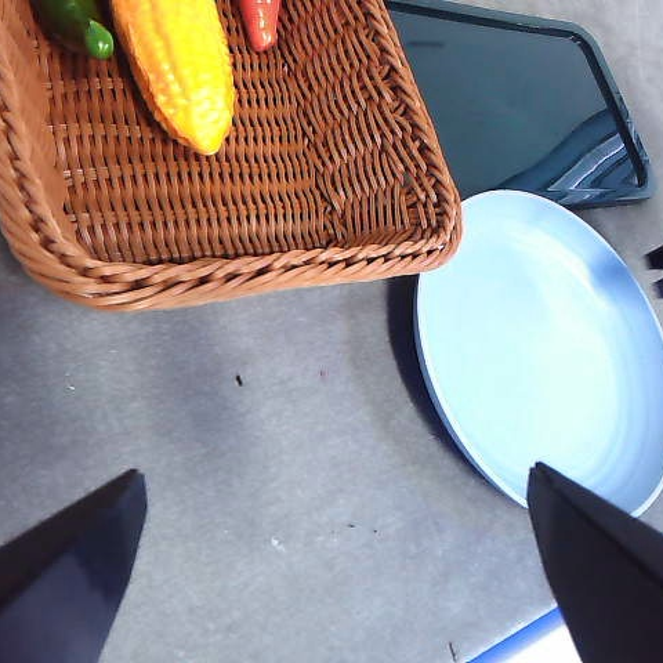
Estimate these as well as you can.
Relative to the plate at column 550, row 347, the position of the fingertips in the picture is lower.
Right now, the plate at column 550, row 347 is 31 centimeters from the gripper tips.
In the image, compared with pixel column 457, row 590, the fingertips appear higher.
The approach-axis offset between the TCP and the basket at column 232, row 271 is 12 centimeters.
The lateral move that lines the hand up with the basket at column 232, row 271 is 4 centimeters left.
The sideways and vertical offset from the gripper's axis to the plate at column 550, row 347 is 13 centimeters right and 8 centimeters down.
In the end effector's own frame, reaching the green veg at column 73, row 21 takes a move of 11 centimeters left, 10 centimeters up and 18 centimeters forward.
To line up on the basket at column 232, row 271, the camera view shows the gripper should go up.
